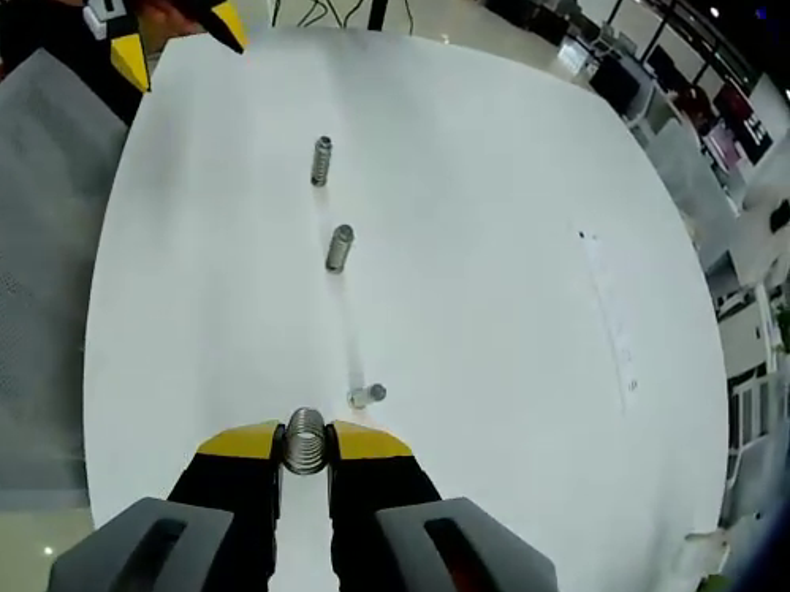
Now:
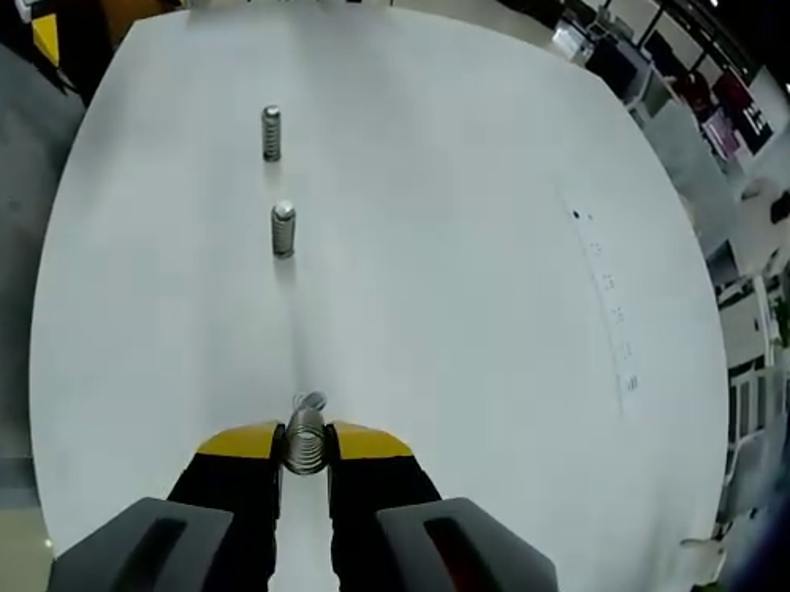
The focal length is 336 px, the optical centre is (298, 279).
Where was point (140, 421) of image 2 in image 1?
[200, 420]
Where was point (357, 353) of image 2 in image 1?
[398, 358]
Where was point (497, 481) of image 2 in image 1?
[517, 472]
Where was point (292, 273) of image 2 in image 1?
[339, 286]
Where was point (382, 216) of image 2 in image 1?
[416, 238]
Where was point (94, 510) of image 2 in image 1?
hidden
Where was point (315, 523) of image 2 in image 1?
hidden
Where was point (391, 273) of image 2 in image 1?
[426, 288]
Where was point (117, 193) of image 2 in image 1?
[173, 208]
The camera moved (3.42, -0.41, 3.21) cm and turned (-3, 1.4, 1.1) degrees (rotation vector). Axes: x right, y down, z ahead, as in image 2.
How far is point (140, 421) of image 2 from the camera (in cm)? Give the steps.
Same point in image 1: (200, 420)
Lens distortion: too large to triangulate
Depth: about 20.4 cm
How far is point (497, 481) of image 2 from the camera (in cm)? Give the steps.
Same point in image 1: (517, 472)
Lens distortion: too large to triangulate
Depth: about 19.6 cm
